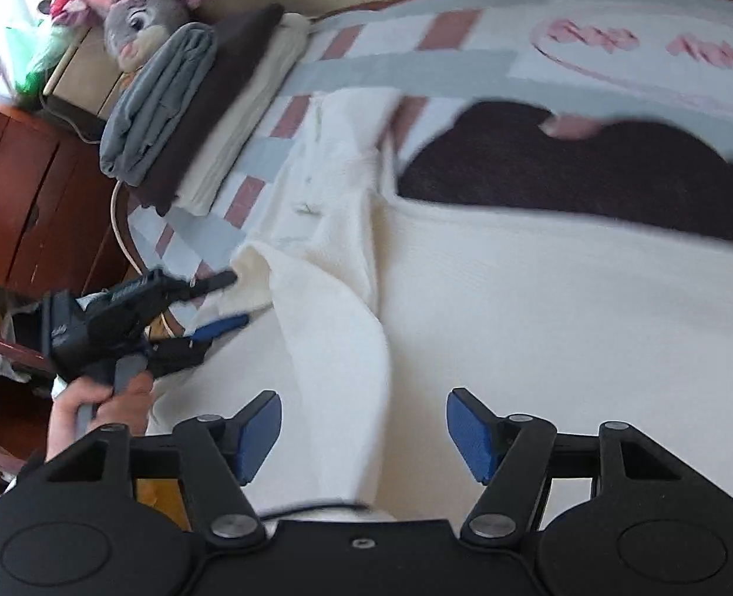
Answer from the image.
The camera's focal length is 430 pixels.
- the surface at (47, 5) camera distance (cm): 71.4
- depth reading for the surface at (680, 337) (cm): 17.9
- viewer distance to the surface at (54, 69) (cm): 77.1
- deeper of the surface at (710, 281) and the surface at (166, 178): surface at (166, 178)
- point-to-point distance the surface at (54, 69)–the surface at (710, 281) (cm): 126.3
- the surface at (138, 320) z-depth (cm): 33.7
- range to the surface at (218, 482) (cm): 6.8
